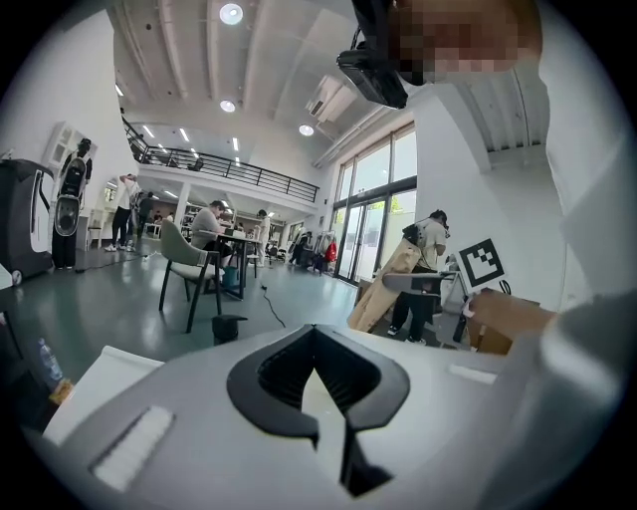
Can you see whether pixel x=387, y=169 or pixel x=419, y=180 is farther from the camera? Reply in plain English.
That's pixel x=387, y=169.
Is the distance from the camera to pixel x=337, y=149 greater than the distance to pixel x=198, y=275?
Yep
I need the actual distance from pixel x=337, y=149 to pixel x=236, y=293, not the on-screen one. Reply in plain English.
That's roughly 5.58 m.
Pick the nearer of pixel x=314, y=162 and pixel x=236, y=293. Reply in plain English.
Pixel x=236, y=293, I think.
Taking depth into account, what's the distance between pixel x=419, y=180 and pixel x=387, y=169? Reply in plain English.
Best guess: 1.43 m.
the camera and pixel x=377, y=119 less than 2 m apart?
Nope
